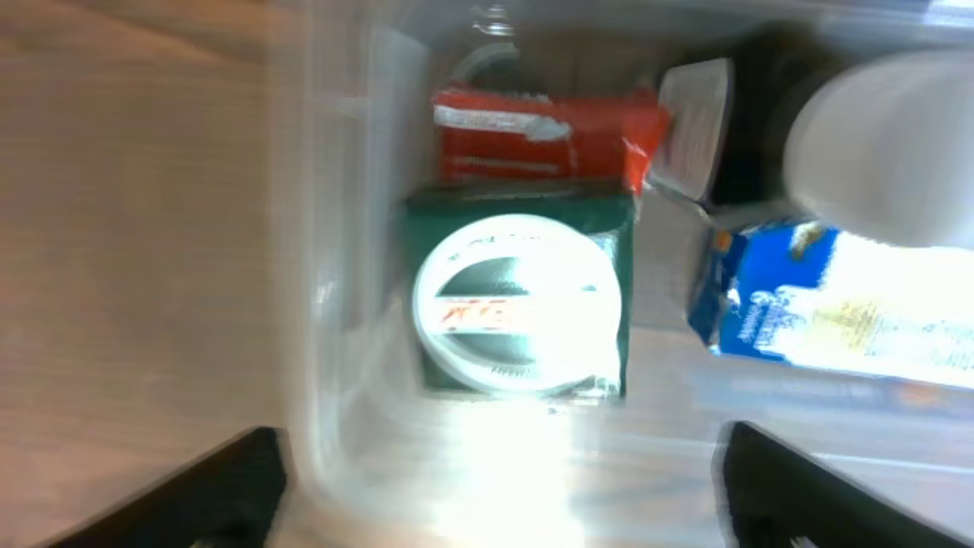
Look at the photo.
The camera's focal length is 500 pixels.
Lining my fingers up with the container located at 472,472 takes a sideways move of 0.8 cm left.
Only counting the approach direction, the container located at 472,472 is forward of the fingertip plane by 10.7 cm.
On the wrist cam picture, the container located at 472,472 is away from where the fingers aim, vertically, by 12.4 cm down.
